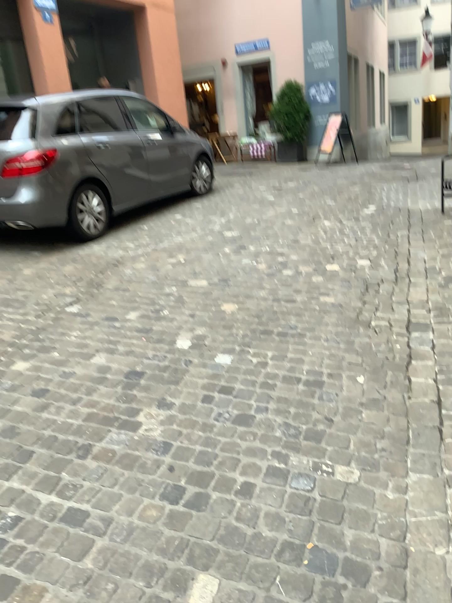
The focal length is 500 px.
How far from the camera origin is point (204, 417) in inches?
91.5

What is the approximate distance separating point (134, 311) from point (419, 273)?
7.34 feet

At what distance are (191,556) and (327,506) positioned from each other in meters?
0.51

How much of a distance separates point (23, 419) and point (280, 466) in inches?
49.0

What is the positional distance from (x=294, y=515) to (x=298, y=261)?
288 cm

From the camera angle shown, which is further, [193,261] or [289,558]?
[193,261]

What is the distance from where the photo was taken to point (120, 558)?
163 cm

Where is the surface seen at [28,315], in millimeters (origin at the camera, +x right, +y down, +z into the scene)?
(-1407, 148, 3578)

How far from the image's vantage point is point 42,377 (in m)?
2.74

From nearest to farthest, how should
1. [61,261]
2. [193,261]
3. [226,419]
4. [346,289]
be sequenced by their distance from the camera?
[226,419], [346,289], [193,261], [61,261]

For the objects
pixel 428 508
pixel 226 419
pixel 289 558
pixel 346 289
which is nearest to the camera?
pixel 289 558

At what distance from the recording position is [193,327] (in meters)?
3.23

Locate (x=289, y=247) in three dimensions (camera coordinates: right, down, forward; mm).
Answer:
(624, -459, 4828)

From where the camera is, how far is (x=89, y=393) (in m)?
2.56

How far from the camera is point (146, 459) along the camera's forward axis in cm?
207

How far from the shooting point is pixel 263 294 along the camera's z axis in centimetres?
371

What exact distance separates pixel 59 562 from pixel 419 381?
1.81 metres

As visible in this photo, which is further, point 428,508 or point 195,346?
point 195,346

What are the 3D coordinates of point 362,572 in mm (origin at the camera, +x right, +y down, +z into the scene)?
(426, 858, 1547)

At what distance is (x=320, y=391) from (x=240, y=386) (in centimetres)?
40

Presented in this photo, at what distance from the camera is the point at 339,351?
9.36ft

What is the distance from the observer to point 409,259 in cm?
429

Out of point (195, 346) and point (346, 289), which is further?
point (346, 289)
